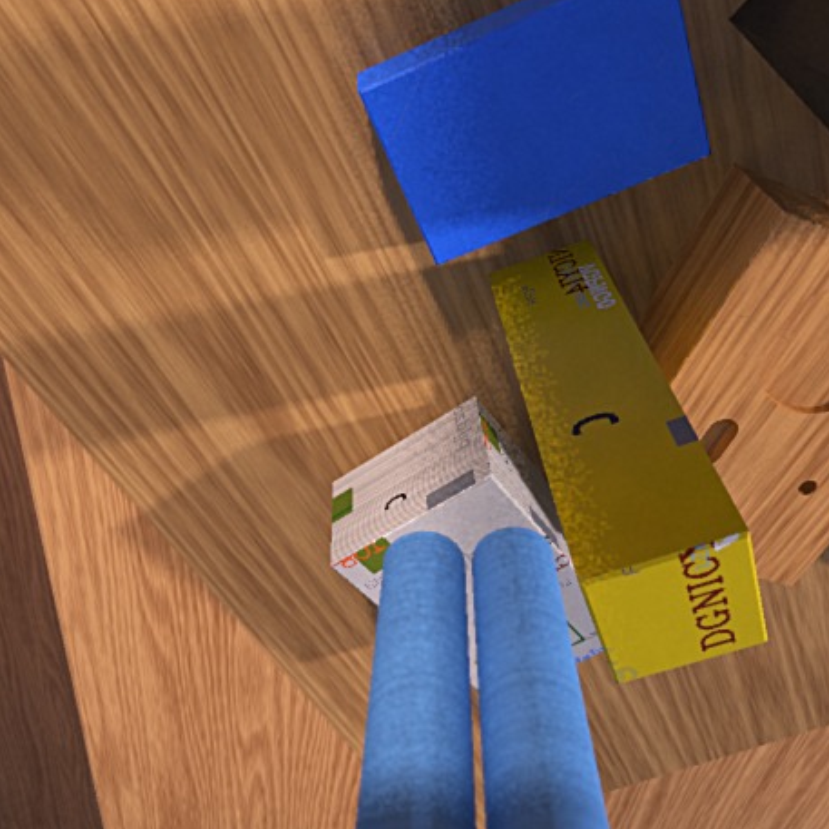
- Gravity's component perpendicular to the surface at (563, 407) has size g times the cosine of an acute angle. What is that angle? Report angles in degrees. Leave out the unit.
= 90
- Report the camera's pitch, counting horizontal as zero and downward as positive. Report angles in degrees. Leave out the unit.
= 53
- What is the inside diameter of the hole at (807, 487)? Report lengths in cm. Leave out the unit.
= 0.6
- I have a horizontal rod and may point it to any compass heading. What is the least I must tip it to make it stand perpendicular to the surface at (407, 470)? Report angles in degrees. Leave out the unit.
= 0
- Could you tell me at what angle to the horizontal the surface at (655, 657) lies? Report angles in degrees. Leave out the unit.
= 0
